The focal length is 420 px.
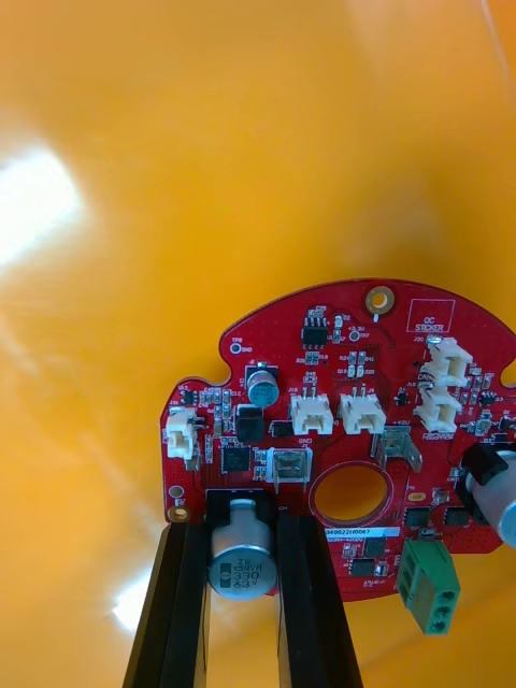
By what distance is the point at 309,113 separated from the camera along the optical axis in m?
0.107

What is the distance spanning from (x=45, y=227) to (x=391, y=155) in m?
0.091

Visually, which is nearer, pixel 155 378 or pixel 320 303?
pixel 320 303

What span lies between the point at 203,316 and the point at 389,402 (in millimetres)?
52

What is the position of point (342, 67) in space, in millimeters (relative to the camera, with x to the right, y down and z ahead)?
(24, -67, 105)

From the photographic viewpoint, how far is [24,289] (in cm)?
10.8

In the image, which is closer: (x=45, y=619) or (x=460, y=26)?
(x=460, y=26)

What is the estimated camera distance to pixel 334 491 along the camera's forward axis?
11.0 centimetres

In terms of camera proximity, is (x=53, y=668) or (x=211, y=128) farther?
(x=53, y=668)

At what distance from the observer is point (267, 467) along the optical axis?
10.7 centimetres

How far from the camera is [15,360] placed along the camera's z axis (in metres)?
0.111

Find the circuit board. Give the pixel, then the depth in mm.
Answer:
(354, 354), 98 mm

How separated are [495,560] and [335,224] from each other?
0.410 ft

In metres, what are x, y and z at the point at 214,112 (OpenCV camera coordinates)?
(-0.008, -0.055, 0.104)

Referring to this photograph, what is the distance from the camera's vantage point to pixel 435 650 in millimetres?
141

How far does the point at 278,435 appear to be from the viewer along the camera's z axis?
10.4cm

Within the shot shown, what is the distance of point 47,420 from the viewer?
11.5cm
